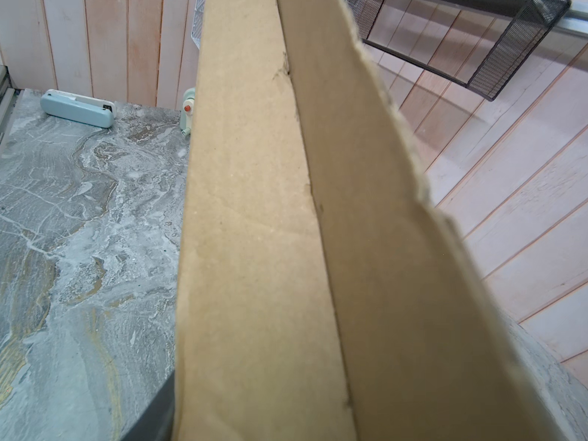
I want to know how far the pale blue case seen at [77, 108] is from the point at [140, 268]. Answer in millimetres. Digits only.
324

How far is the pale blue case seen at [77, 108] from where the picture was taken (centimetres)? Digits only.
38.1

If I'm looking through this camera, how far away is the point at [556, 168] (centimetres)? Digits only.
45.5

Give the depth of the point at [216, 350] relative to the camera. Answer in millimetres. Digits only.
63

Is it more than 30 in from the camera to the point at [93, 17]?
No.

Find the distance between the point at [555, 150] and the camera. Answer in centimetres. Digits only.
45.5

